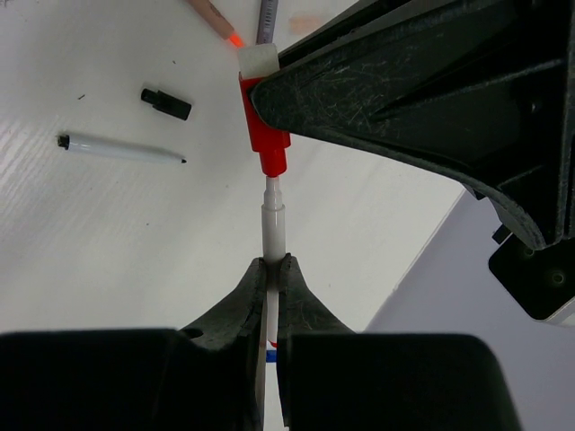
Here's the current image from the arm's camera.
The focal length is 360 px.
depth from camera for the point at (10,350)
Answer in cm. 3.3
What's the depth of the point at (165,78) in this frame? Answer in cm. 24.9
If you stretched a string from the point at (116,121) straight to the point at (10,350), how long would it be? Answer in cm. 24.2
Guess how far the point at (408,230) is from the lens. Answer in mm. 581
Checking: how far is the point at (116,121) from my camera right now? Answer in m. 0.242
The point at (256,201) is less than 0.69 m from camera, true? Yes.
